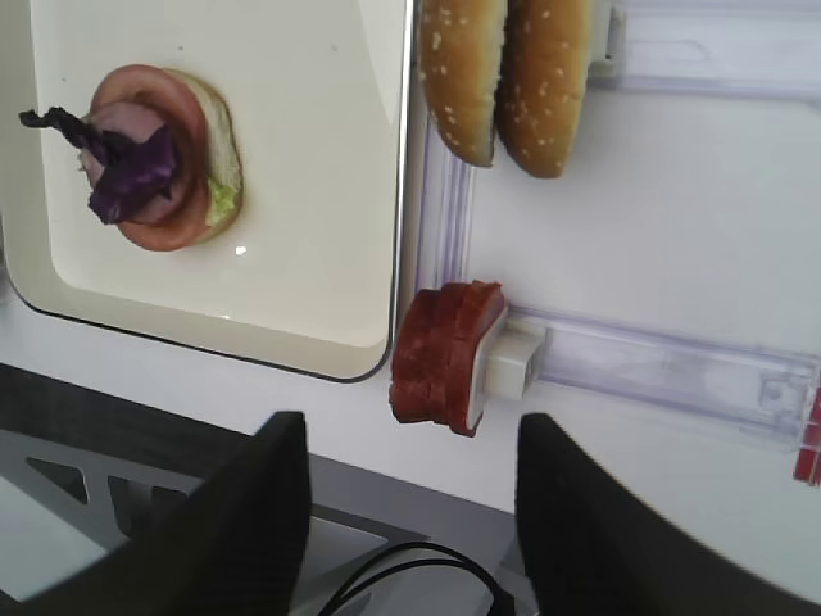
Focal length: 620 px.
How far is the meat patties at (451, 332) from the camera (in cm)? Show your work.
True size ~ 6.1 cm
Endpoints: (428, 422), (465, 283)
Apparent size = sqrt((465 - 428)**2 + (422 - 283)**2) = 144 px
Distance from the camera = focal length * true size / apparent size = 620 * 6.1 / 144 = 26.3 cm
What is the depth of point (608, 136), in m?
0.262
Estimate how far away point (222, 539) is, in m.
0.076
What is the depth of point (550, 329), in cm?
29.1
